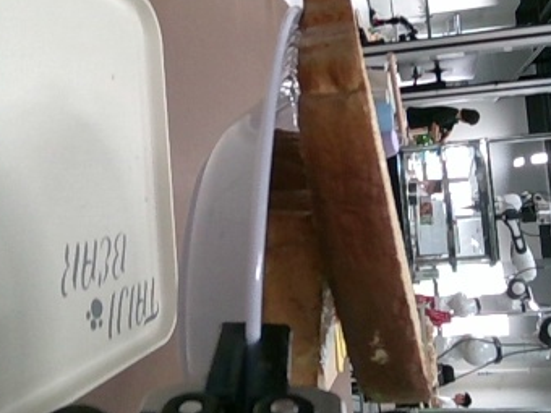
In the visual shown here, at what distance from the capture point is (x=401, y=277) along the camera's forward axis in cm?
16.0

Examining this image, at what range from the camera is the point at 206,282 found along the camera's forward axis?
0.558 feet

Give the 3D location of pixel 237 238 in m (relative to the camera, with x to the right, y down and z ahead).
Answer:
(-0.010, 0.008, 0.162)

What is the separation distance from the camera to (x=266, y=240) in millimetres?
171

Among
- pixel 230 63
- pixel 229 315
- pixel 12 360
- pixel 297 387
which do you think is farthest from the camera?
pixel 230 63

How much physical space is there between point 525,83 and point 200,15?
1.421 m

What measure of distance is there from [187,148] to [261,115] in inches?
16.07

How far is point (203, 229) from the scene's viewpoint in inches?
6.89

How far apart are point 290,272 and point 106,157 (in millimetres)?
290

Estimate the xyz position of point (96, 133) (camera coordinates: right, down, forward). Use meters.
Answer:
(-0.119, -0.049, 0.417)

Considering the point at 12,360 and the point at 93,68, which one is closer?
the point at 12,360

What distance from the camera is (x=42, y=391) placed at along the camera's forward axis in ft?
1.147

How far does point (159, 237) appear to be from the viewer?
504 millimetres

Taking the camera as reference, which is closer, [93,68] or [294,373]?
[294,373]

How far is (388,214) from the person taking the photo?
16.0 centimetres

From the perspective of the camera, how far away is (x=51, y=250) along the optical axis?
0.363 metres

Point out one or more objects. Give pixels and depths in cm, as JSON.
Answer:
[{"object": "plate", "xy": [230, 201], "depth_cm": 16.7}, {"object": "top slice", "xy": [355, 217], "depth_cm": 16.0}]

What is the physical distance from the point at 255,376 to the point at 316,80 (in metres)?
0.075
